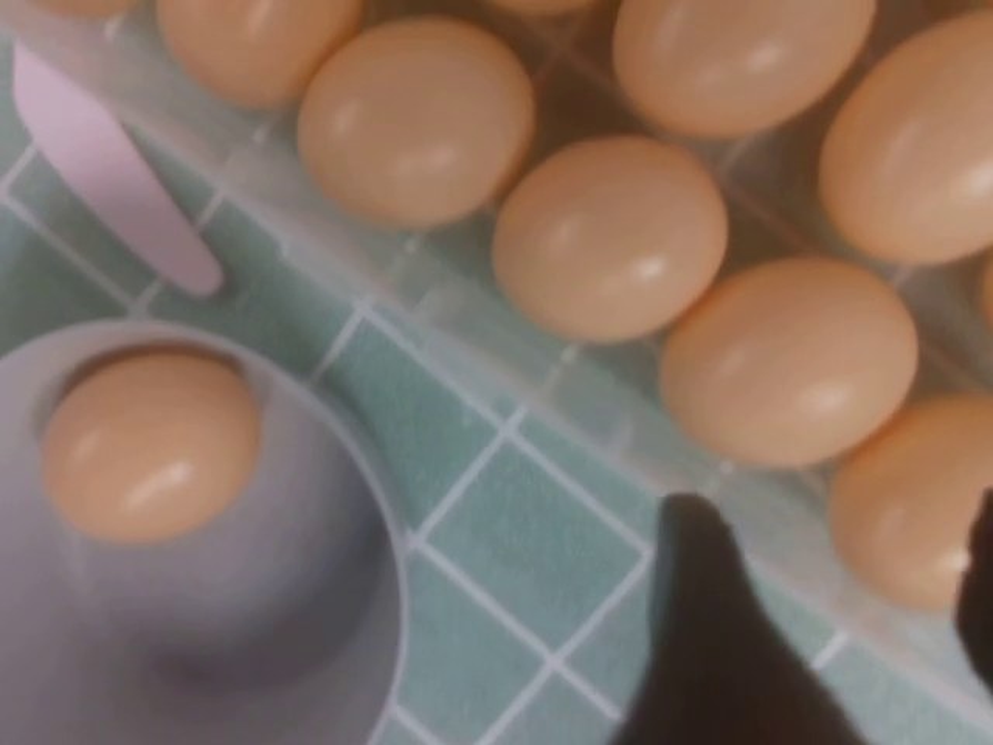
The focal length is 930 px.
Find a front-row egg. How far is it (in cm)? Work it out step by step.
Pixel: (906, 497)
Opposite edges: (911, 404), (911, 607)
Size in the image = 607 − 404 = 203 px
Real size ≈ 4.3 cm
Depth = focal length × real size ÷ size in the image = 930 × 4.3 ÷ 203 = 19.7 cm
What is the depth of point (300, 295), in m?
0.247
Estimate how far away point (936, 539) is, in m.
0.192
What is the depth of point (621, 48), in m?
0.195
